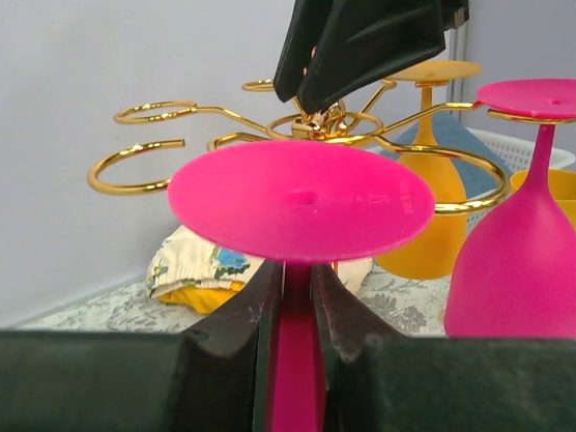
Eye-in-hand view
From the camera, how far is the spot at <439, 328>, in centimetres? 46.7 centimetres
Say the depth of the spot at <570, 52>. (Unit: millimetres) 689 millimetres
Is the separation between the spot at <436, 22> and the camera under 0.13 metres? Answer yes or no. no
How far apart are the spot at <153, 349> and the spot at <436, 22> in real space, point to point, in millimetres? 211 millimetres
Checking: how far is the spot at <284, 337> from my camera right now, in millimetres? 120 millimetres
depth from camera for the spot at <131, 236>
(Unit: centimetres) 64.0 centimetres
